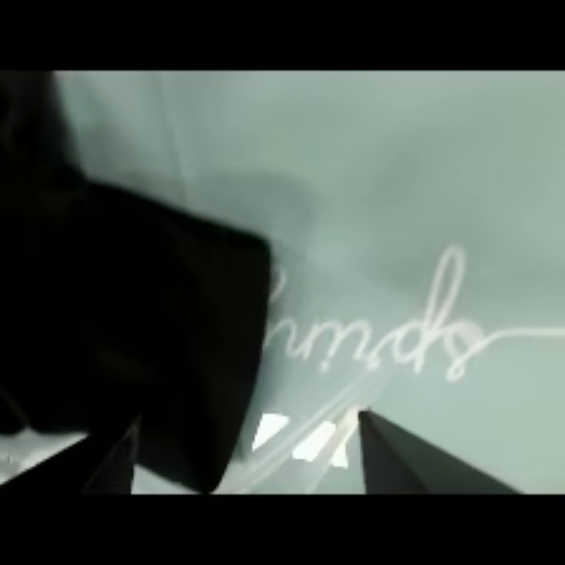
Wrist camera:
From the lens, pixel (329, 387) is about 22.5 centimeters away.
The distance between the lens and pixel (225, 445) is 25.9 centimeters.
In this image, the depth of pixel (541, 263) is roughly 16.4 centimeters.
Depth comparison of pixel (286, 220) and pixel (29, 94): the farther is pixel (29, 94).
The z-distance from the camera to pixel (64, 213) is 26.4 centimeters.
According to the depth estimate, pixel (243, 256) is 22.5 centimeters from the camera.
